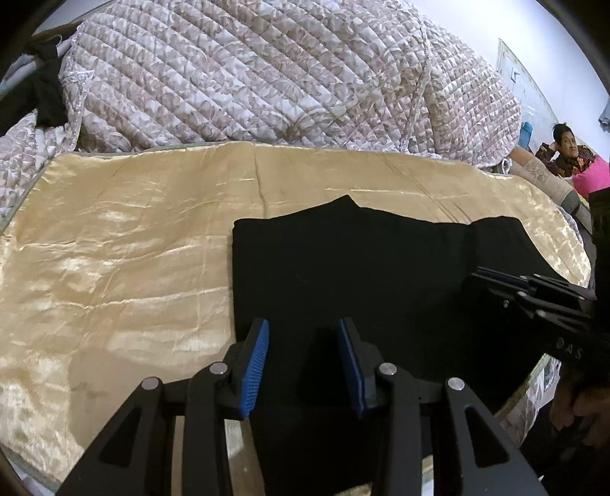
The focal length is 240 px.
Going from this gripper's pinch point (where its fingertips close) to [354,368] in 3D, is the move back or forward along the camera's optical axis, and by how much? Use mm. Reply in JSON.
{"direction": "back", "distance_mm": 51}

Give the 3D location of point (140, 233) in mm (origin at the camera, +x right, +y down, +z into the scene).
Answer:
(-166, -29, 200)

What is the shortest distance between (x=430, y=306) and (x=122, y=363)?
215 mm

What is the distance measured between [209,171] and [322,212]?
18.3 centimetres

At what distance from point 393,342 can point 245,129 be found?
430 millimetres

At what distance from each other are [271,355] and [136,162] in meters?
0.378

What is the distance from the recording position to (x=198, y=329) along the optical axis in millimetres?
134

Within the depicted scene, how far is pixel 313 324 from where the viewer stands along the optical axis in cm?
13.6

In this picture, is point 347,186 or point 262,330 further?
point 347,186

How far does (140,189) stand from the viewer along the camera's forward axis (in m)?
0.249

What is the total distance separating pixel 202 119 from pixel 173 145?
7.5cm

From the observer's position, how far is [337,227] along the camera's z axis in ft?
0.667

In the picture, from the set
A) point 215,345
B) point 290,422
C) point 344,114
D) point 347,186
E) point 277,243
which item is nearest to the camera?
point 290,422

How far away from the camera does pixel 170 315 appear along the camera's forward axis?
0.137m

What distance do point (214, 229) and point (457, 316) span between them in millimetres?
217

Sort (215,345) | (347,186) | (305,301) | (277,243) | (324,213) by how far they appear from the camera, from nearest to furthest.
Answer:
(215,345) → (305,301) → (277,243) → (324,213) → (347,186)

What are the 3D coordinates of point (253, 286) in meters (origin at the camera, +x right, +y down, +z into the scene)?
(-0.032, 0.017, 0.155)

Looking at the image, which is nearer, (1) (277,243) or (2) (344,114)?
(1) (277,243)

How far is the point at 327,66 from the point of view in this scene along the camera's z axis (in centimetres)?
34.2

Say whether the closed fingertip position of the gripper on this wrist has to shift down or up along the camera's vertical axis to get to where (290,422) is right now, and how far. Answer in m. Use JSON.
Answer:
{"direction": "down", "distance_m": 0.043}

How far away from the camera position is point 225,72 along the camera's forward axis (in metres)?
0.322

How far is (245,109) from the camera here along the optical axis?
0.368 m

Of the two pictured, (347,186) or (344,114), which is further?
(344,114)

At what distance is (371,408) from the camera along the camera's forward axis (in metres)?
0.061

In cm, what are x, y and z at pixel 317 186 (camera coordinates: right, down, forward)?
(2.1, -9.6, 28.7)

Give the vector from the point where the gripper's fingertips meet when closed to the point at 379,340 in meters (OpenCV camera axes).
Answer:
(0.048, 0.013, 0.002)

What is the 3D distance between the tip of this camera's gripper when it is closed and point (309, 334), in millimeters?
9
